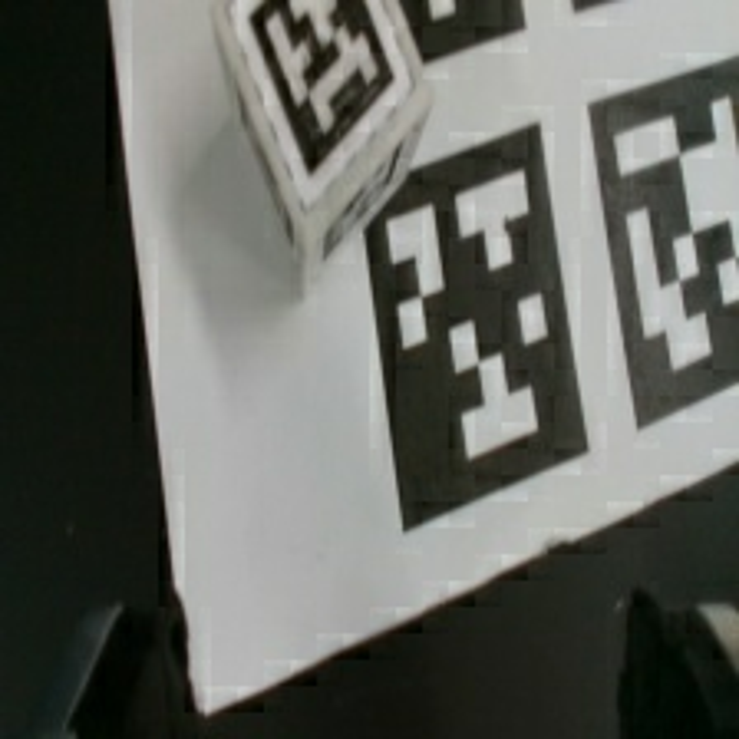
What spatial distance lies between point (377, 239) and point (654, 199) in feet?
0.239

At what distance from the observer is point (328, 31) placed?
97 millimetres

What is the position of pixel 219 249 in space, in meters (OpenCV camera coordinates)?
(-0.036, -0.015, 0.122)

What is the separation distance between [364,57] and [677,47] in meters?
0.094

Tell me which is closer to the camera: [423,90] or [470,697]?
[423,90]

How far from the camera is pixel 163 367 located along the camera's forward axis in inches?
4.67

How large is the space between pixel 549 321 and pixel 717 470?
49mm

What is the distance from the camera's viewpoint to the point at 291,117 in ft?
0.311

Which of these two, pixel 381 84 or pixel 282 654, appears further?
pixel 282 654

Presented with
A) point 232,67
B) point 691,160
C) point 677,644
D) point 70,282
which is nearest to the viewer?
point 677,644

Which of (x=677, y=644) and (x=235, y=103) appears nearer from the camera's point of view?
(x=677, y=644)

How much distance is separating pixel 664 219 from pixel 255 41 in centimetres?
10.6

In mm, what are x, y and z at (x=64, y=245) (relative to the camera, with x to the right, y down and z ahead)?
(-70, -15, 118)

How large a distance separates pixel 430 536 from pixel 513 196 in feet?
0.170

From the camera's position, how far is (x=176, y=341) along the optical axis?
4.70 inches

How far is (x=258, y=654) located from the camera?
4.64 inches

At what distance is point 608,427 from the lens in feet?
0.429

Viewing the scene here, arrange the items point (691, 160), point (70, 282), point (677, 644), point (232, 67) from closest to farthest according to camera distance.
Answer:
1. point (677, 644)
2. point (232, 67)
3. point (70, 282)
4. point (691, 160)

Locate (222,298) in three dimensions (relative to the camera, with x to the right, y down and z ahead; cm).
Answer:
(-3.5, -0.9, 12.1)

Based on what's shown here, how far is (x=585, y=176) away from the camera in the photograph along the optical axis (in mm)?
134

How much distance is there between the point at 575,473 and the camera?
5.08 inches

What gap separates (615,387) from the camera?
131 mm

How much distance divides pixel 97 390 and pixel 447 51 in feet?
0.309
